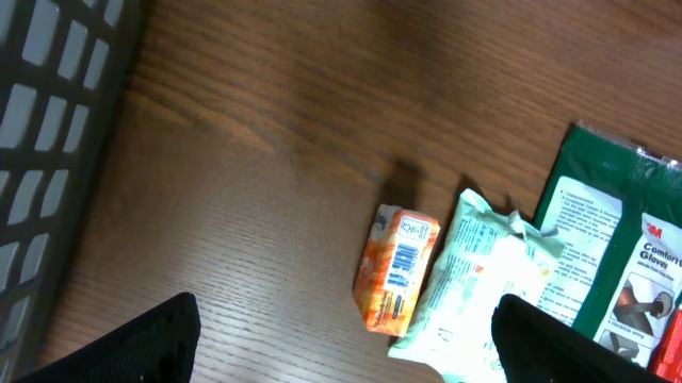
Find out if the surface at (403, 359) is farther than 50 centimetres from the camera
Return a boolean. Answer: false
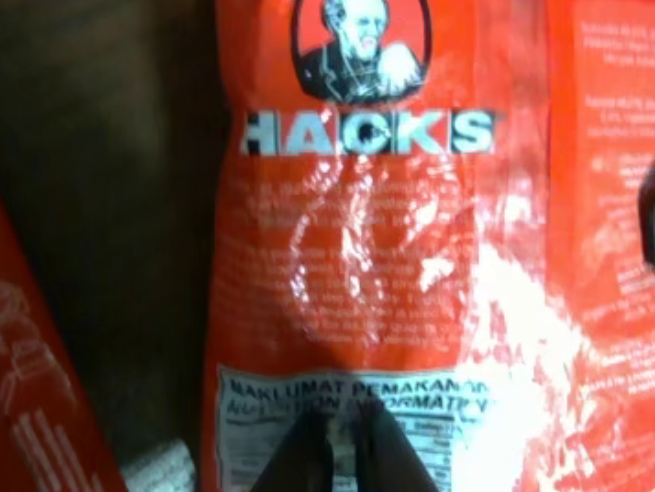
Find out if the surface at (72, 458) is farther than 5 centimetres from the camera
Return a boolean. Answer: true
